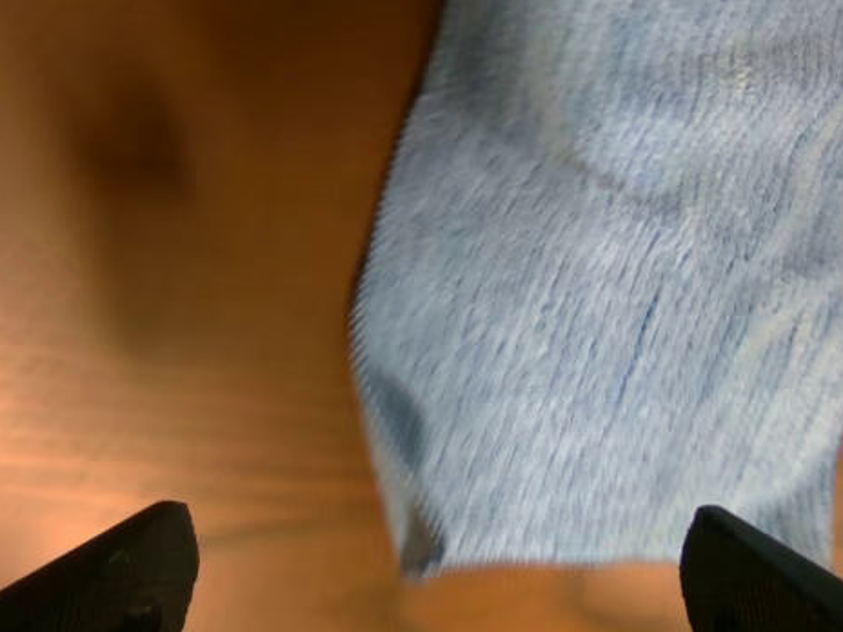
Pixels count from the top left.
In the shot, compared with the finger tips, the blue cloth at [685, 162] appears higher.
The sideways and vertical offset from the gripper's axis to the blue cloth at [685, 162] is 99 millimeters to the right and 28 millimeters up.
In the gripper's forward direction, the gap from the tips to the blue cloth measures 163 millimeters.
